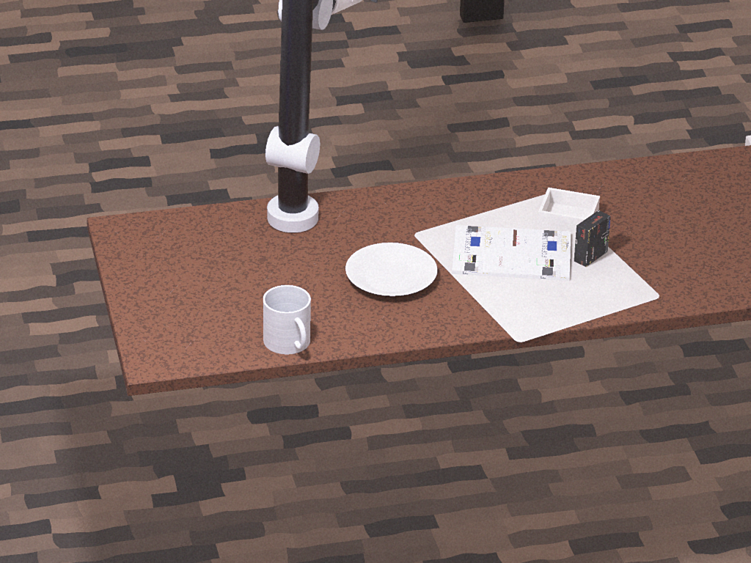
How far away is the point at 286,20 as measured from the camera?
17.240ft

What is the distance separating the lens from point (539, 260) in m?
5.409

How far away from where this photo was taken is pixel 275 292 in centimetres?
517.4

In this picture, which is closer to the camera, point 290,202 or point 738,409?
point 290,202

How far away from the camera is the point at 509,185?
564.6 cm

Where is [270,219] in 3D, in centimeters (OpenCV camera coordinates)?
(-21.1, -12.5, 549.4)

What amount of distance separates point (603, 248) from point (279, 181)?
2.176 feet

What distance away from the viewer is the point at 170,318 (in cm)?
524.6

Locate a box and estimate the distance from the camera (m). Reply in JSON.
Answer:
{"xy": [592, 238], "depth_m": 5.380}

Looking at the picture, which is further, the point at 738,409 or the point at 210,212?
the point at 738,409

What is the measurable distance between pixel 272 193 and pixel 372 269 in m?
1.614

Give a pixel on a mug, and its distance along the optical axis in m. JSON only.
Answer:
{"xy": [287, 319], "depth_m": 5.112}

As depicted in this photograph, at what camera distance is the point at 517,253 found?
5428 millimetres

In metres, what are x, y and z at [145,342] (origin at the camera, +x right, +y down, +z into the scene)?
(-0.439, 0.117, 5.181)

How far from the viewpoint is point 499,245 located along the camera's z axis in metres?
5.450

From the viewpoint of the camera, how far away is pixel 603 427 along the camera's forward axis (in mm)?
6206

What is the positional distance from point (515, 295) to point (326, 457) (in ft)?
3.075

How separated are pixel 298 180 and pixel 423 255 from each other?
295mm

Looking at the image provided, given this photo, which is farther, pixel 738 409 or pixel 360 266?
pixel 738 409
